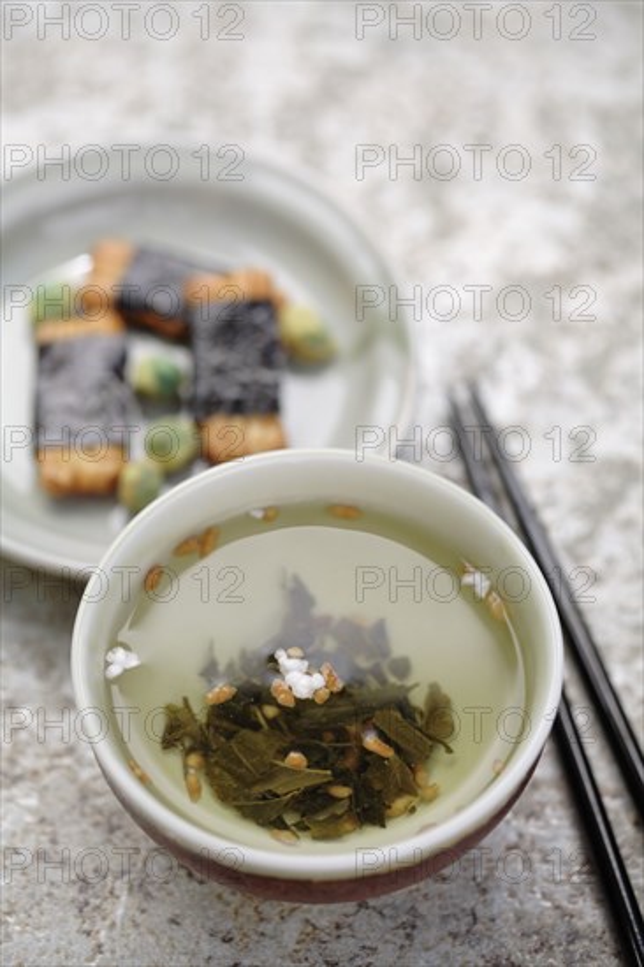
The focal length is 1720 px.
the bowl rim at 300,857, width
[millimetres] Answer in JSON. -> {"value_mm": 90}
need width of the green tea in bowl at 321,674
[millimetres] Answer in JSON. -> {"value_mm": 99}
